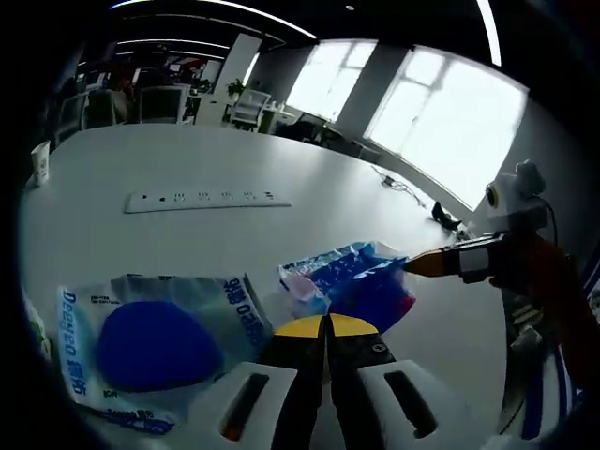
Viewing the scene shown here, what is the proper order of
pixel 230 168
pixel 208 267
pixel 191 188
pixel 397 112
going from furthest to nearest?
pixel 397 112 > pixel 230 168 > pixel 191 188 > pixel 208 267

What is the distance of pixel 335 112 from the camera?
2.790 m

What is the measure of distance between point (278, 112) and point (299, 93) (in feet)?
3.861

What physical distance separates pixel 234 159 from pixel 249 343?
433 mm

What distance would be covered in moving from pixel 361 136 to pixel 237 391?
2.802m

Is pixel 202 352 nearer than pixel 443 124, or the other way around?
pixel 202 352

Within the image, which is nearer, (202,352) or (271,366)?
(271,366)

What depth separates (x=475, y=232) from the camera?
1532mm

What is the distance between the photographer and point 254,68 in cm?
412.2

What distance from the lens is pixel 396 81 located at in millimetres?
1963

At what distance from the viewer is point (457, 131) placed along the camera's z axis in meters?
1.583

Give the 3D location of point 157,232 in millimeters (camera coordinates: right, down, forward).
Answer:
(-196, 1, 181)

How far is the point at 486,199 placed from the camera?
1425mm

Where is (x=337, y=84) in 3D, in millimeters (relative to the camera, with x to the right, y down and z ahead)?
(292, -2482, 2688)

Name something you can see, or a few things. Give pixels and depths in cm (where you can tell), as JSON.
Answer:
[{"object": "white power strip", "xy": [206, 198], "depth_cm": 27.3}, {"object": "white table", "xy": [309, 202], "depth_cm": 40.9}, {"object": "small blue packet", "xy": [352, 286], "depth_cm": 16.0}, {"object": "paper cup", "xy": [40, 161]}]

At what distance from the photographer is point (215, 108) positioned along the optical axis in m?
2.026

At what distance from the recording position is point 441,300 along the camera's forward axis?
31.7cm

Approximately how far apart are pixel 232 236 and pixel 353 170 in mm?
752
